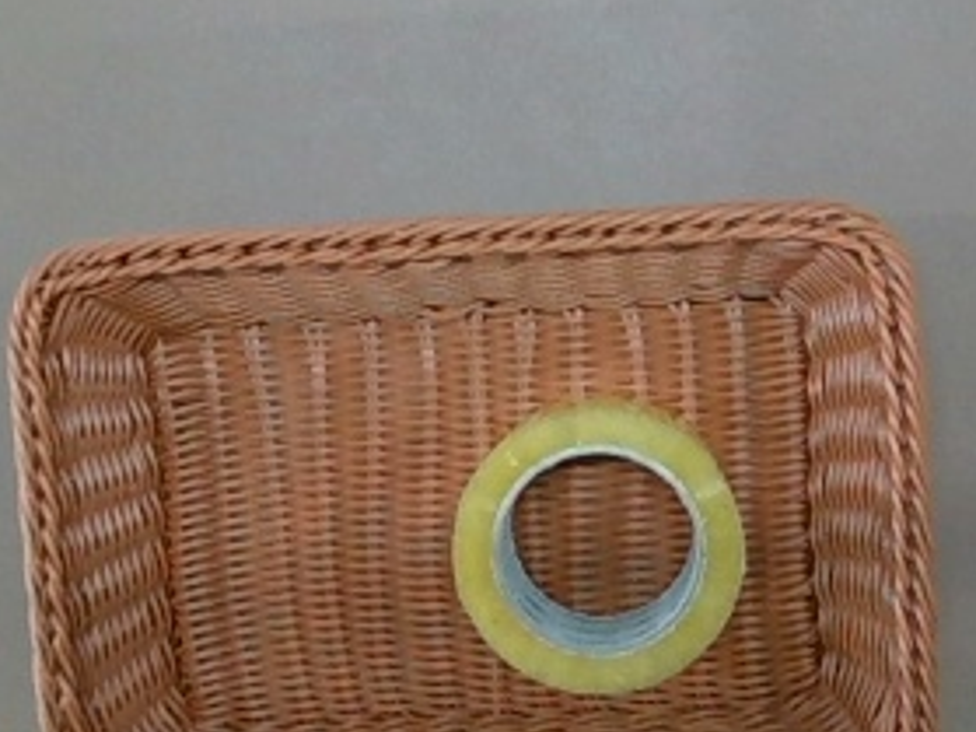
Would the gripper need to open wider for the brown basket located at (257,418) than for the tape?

yes

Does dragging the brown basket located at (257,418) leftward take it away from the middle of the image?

yes

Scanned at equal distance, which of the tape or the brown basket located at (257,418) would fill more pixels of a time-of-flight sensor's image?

the brown basket

